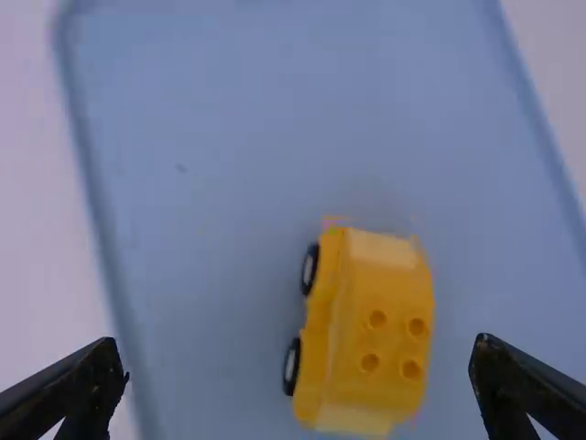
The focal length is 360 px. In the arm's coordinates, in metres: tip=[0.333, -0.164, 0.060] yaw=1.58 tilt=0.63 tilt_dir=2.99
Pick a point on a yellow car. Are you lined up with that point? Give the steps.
Yellow car: at (366, 331)
Spot straight below the gripper: (275, 321)
Offset right in the picture ≈ 0.028 m
Offset up in the picture ≈ 0.003 m
Picture right, in the arm's axes = (cos(yaw), sin(yaw)) = (cos(1.58), sin(1.58)) = (-0.009, 1.000)
Picture up, in the arm's axes = (-sin(yaw), cos(yaw)) = (-1.000, -0.009)
Move = offset right × picture right + offset up × picture up = 0.028 × (-0.009, 1.000) + 0.003 × (-1.000, -0.009) = (-0.003, 0.028) m
New position = tip + move = (0.333, -0.164) + (-0.003, 0.028) = (0.330, -0.136) m
Length of the move = √((-0.003)² + 0.028²) = 0.028 m
Lined up (within 0.02 m)? 0.028 ≥ 0.02, so no
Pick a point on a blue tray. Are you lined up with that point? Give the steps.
Blue tray: at (221, 120)
Spot straight below the gripper: (275, 321)
Offset right in the picture ≈ -0.031 m
Offset up in the picture ≈ 0.111 m
Picture right, in the arm's axes = (cos(yaw), sin(yaw)) = (cos(1.58), sin(1.58)) = (-0.009, 1.000)
Picture up, in the arm's axes = (-sin(yaw), cos(yaw)) = (-1.000, -0.009)
Move = offset right × picture right + offset up × picture up = -0.031 × (-0.009, 1.000) + 0.111 × (-1.000, -0.009) = (-0.111, -0.032) m
New position = tip + move = (0.333, -0.164) + (-0.111, -0.032) = (0.222, -0.196) m
Length of the move = √((-0.111)² + (-0.032)²) = 0.116 m
Lined up (within 0.02 m)? 0.116 ≥ 0.02, so no
